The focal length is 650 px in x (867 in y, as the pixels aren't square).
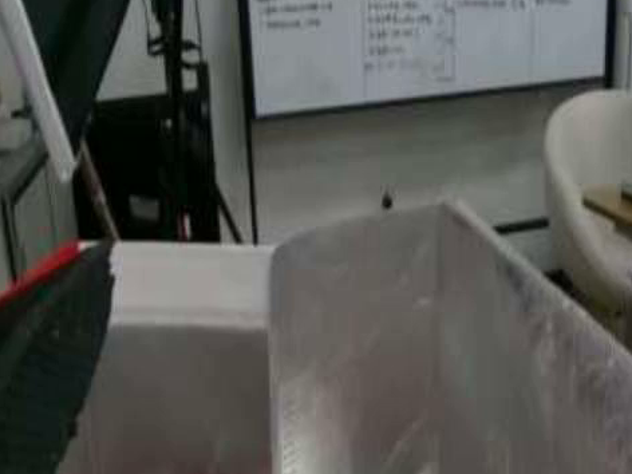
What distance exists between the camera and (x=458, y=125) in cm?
291.1

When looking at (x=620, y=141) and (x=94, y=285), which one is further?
(x=620, y=141)

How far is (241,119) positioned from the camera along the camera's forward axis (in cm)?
262.7

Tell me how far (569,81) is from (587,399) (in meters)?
2.75

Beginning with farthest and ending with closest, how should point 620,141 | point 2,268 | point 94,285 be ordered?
point 620,141 > point 2,268 > point 94,285

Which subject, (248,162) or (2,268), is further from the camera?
(248,162)

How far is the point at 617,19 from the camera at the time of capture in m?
2.77

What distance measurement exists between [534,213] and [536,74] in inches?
23.40

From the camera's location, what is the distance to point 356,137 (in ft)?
9.16

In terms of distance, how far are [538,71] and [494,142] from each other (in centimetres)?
35.0

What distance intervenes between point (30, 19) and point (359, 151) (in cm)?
185.3

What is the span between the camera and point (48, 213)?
2.17 meters

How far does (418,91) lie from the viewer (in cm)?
257.9

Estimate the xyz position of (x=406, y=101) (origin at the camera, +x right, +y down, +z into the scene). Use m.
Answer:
(0.359, -0.404, 2.598)

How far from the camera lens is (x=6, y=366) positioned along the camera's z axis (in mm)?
83

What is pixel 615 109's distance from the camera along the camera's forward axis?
244.5cm

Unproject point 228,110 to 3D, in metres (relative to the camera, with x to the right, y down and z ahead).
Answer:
(-0.347, -0.376, 2.604)
